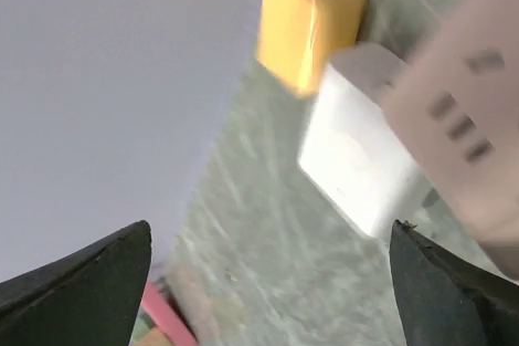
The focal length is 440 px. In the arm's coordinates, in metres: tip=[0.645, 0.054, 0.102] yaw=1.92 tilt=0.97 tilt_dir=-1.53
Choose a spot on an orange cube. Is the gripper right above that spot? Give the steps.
Orange cube: at (308, 22)
Spot straight below the gripper: (360, 189)
Gap right in the picture ≈ -0.038 m
Gap up in the picture ≈ 0.055 m
Picture right, in the arm's axes = (cos(yaw), sin(yaw)) = (cos(1.92), sin(1.92)) = (-0.342, 0.940)
Picture up, in the arm's axes = (-sin(yaw), cos(yaw)) = (-0.940, -0.342)
Move = gap right × picture right + gap up × picture up = -0.038 × (-0.342, 0.940) + 0.055 × (-0.940, -0.342) = (-0.039, -0.055) m
Goal = tip + move = (0.645, 0.054) + (-0.039, -0.055) = (0.606, -0.001) m
Distance to move = √((-0.039)² + (-0.055)²) = 0.067 m
Lined up (within 0.02 m)? 0.067 ≥ 0.02, so no
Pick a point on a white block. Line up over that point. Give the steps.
White block: at (363, 166)
Spot straight below the gripper: (360, 189)
Gap right in the picture ≈ 0.000 m
Gap up in the picture ≈ 0.012 m
Picture right, in the arm's axes = (cos(yaw), sin(yaw)) = (cos(1.92), sin(1.92)) = (-0.342, 0.940)
Picture up, in the arm's axes = (-sin(yaw), cos(yaw)) = (-0.940, -0.342)
Move = gap right × picture right + gap up × picture up = 0.000 × (-0.342, 0.940) + 0.012 × (-0.940, -0.342) = (-0.011, -0.004) m
Goal = tip + move = (0.645, 0.054) + (-0.011, -0.004) = (0.634, 0.050) m
Distance to move = √((-0.011)² + (-0.004)²) = 0.012 m
Lined up before the move (within 0.02 m)? 0.012 < 0.02, so yes
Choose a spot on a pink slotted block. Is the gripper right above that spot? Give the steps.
Pink slotted block: at (496, 161)
Spot straight below the gripper: (360, 189)
Gap right in the picture ≈ 0.055 m
Gap up in the picture ≈ 0.049 m
Picture right, in the arm's axes = (cos(yaw), sin(yaw)) = (cos(1.92), sin(1.92)) = (-0.342, 0.940)
Picture up, in the arm's axes = (-sin(yaw), cos(yaw)) = (-0.940, -0.342)
Move = gap right × picture right + gap up × picture up = 0.055 × (-0.342, 0.940) + 0.049 × (-0.940, -0.342) = (-0.065, 0.035) m
Goal = tip + move = (0.645, 0.054) + (-0.065, 0.035) = (0.580, 0.089) m
Distance to move = √((-0.065)² + 0.035²) = 0.074 m
Lined up (within 0.02 m)? 0.074 ≥ 0.02, so no
